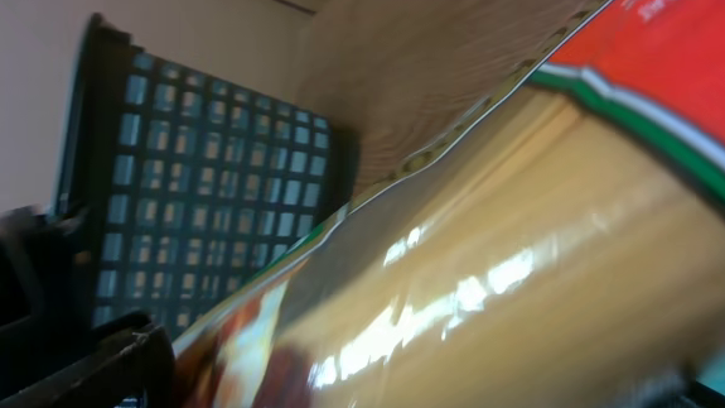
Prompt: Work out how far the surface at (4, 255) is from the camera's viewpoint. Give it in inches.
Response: about 6.6 in

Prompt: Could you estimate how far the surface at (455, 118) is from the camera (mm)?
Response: about 330 mm

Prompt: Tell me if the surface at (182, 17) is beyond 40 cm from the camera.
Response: yep

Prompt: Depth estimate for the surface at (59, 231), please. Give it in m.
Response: about 0.187 m

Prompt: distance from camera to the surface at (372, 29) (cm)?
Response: about 49.9 cm

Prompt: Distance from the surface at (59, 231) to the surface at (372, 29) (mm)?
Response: about 414 mm

